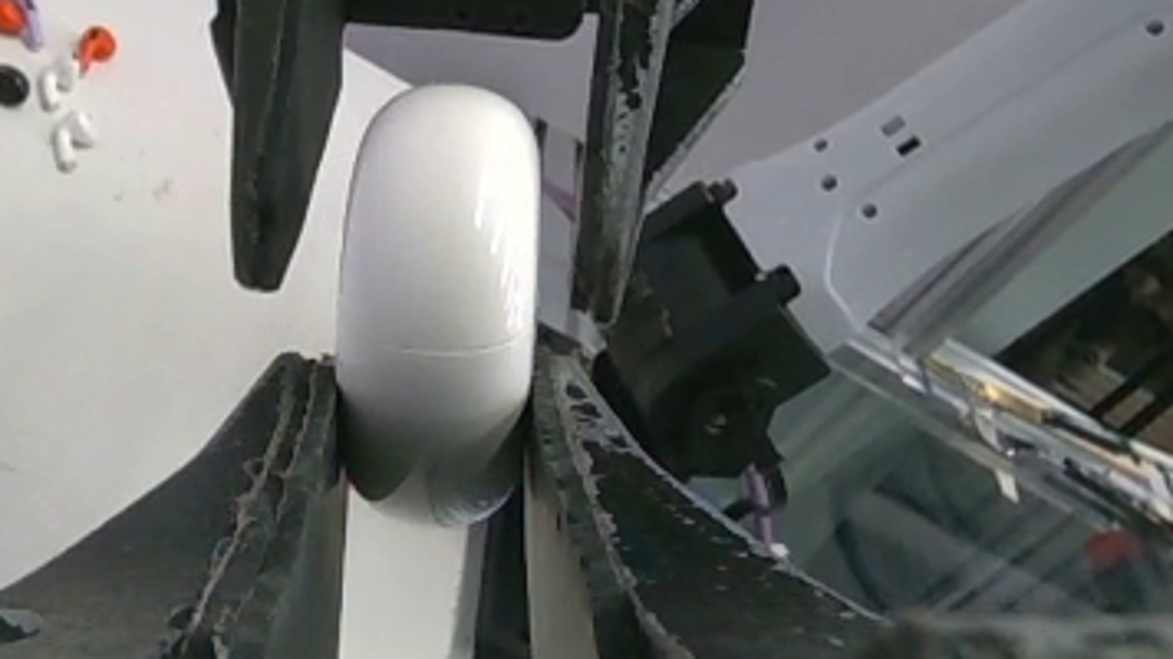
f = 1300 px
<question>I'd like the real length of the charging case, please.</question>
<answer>About 0.044 metres</answer>
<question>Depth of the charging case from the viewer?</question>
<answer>About 0.125 metres</answer>
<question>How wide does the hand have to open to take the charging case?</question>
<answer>About 0.020 metres</answer>
